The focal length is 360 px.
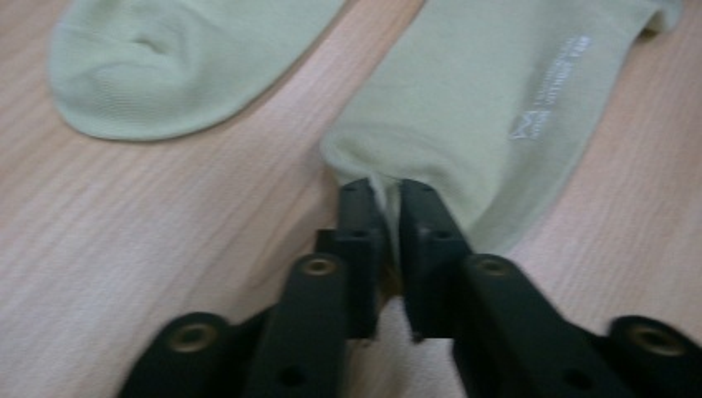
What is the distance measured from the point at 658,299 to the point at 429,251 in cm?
9.4

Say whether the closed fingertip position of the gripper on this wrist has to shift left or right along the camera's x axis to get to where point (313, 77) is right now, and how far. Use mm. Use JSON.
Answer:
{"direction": "left", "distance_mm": 23}

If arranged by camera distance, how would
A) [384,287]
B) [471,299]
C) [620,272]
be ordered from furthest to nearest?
[620,272] → [384,287] → [471,299]

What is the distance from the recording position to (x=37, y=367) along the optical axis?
92mm

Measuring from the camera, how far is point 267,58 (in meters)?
0.127

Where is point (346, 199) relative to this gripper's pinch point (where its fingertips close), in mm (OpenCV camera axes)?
(-11, -7, -24)

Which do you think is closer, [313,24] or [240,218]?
[240,218]

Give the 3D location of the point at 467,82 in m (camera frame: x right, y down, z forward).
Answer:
(0.038, -0.038, 0.117)

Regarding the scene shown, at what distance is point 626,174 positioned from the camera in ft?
0.421

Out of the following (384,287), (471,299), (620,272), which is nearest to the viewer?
(471,299)

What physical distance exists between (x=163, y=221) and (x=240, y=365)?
6.3 cm

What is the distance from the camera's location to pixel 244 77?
12.4cm

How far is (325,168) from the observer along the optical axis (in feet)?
0.368

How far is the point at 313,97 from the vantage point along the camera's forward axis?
12.4cm

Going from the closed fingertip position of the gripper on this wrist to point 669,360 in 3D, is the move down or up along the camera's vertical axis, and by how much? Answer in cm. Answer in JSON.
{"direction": "down", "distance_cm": 1.7}

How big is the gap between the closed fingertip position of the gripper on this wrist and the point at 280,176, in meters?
0.035

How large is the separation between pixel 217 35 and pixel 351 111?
0.058 metres

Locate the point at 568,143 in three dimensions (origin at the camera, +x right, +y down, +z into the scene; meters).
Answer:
(0.064, -0.017, 0.105)

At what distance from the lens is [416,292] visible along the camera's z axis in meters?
0.078

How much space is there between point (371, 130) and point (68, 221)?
0.301 feet

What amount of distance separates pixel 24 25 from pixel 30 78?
0.022 m

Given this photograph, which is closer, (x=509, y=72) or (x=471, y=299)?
(x=471, y=299)

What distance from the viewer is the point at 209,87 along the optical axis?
121mm

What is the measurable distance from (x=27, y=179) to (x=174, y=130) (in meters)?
0.044

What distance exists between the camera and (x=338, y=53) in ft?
0.429

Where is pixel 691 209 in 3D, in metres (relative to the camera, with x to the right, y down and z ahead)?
(0.121, 0.004, 0.127)

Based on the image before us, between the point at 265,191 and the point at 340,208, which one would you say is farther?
the point at 265,191
